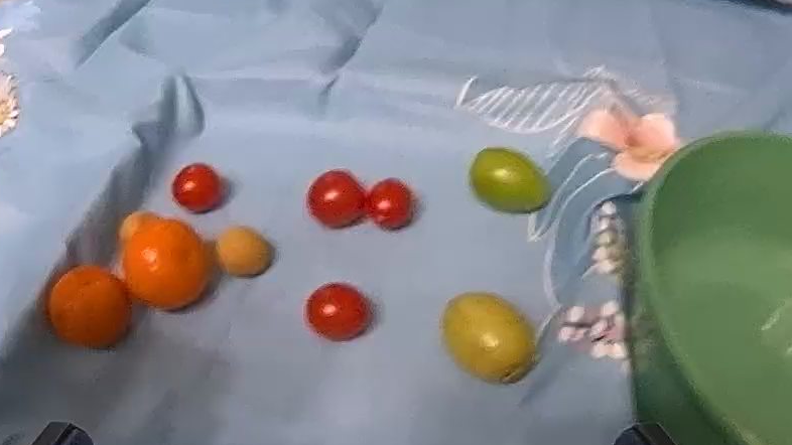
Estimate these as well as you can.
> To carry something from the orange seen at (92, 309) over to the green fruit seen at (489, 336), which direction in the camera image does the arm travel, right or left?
right
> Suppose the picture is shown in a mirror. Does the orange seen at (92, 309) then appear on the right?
yes
